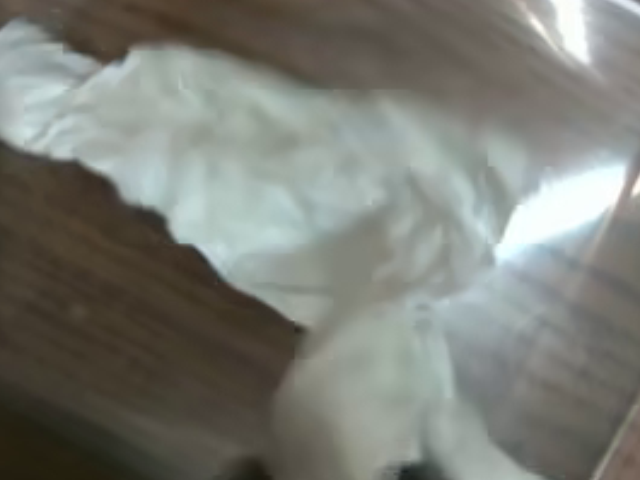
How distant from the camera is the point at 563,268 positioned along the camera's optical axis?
184 mm

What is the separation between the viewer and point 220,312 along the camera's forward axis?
0.602 feet

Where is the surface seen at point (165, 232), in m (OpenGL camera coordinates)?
(-0.036, 0.002, -0.182)

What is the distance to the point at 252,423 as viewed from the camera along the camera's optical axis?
187mm

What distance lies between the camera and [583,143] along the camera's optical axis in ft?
0.595

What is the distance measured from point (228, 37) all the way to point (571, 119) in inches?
3.20

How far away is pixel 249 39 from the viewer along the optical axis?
17.8cm

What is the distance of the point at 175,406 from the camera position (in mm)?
187

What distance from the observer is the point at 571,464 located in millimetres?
189

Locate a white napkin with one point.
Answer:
(283,194)

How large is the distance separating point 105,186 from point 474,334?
93 mm

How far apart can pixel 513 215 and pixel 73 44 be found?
108 millimetres

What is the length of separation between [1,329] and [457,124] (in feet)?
0.381

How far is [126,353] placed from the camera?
0.608ft

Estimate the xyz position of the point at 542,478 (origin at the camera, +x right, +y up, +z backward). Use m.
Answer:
(0.054, -0.058, -0.189)
